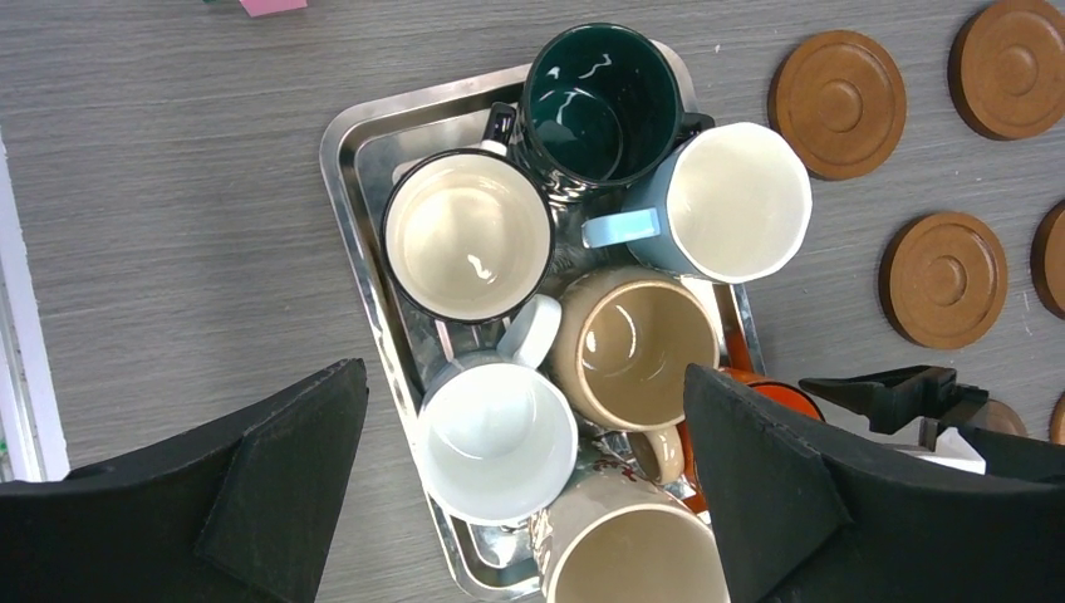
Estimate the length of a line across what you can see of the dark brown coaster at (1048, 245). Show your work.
Real size ≈ 7.8 cm
Edge pixels: (1048, 214), (1048, 308)
Size in the image = 308 − 214 = 94 px
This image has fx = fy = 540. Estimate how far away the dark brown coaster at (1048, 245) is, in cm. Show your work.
Distance from the camera = focal length × real size / size in the image = 540 × 7.8 / 94 = 44.8 cm
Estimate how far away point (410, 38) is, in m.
0.358
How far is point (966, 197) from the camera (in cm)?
43.6
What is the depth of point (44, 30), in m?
0.323
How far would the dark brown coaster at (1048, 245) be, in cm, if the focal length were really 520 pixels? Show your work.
Distance from the camera = focal length × real size / size in the image = 520 × 7.8 / 94 = 43.1 cm
